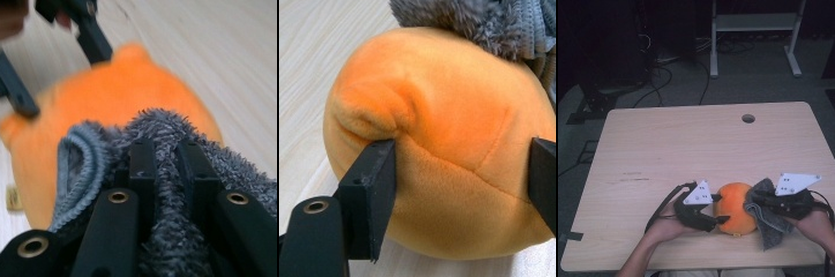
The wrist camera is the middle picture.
(1) How much distance lies between the spot at (x=419, y=23) and the unlabelled orange plush at (x=443, y=140), point to point? Round it. Spell it out.
Solution: Three inches.
(2) does the unlabelled orange plush at (x=443, y=140) sit further than 5.1 inches away from the lens
Solution: No.
(3) From the camera, how far is the spot at (x=284, y=162)? Round it. Spell it out.
Solution: Eight inches.
(4) The spot at (x=317, y=187) is further than the spot at (x=419, y=23) by how much? Round it. Spell it out.
Solution: Two inches.
(5) Estimate the camera's range to the spot at (x=465, y=262). Round it. Spell it out.
Solution: Six inches.
(6) Compute the norm of the vector from the spot at (x=329, y=80) to the spot at (x=284, y=162). Round it. Spell it out.
Solution: Four inches.
(7) Quick one: depth of the spot at (x=318, y=60)? Round it. Spell it out.
Solution: Eleven inches.
